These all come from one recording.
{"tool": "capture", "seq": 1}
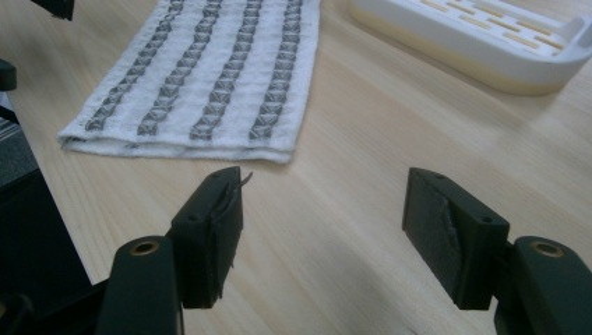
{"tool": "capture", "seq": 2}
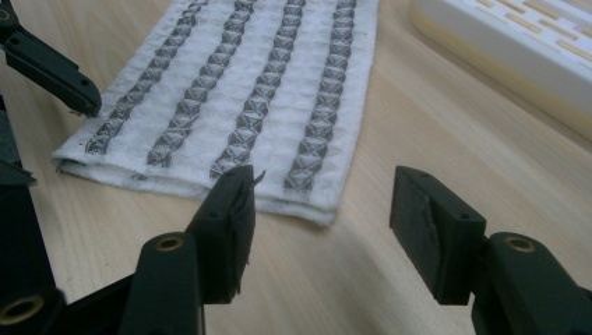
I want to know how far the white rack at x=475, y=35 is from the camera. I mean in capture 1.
Roughly 180 mm.

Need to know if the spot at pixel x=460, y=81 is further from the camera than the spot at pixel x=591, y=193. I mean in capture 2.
Yes.

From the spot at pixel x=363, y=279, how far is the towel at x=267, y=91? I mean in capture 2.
They're about 107 mm apart.

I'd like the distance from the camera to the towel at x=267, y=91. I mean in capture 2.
That's 168 mm.

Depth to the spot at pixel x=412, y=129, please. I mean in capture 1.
175 mm, roughly.

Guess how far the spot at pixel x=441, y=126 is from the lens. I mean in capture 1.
Depth: 175 mm.

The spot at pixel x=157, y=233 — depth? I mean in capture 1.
Its depth is about 151 mm.

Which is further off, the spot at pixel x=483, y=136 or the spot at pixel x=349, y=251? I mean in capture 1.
The spot at pixel x=483, y=136, by depth.

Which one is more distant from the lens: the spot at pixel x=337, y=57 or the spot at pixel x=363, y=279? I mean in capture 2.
Farther: the spot at pixel x=337, y=57

